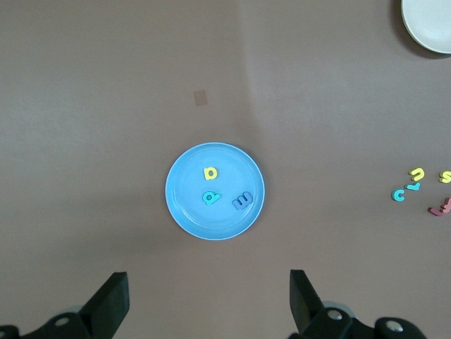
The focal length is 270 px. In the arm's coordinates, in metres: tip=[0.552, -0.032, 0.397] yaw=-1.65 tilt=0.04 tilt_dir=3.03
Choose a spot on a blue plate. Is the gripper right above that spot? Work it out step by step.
Blue plate: at (215, 185)
Where the gripper would land: (223, 177)
Gap right in the picture: about -0.017 m
Gap up in the picture: about -0.016 m
Picture right, in the arm's axes = (cos(yaw), sin(yaw)) = (cos(-1.65), sin(-1.65)) = (-0.079, -0.997)
Picture up, in the arm's axes = (-sin(yaw), cos(yaw)) = (0.997, -0.079)
Move = gap right * picture right + gap up * picture up = -0.017 * (-0.079, -0.997) + (-0.016) * (0.997, -0.079) = (-0.015, 0.018) m
Goal = tip + move = (0.552, -0.032) + (-0.015, 0.018) = (0.537, -0.014) m
Distance to move = sqrt((-0.015)^2 + 0.018^2) = 0.023 m
Lined up (within 0.02 m)? 0.023 >= 0.02, so no
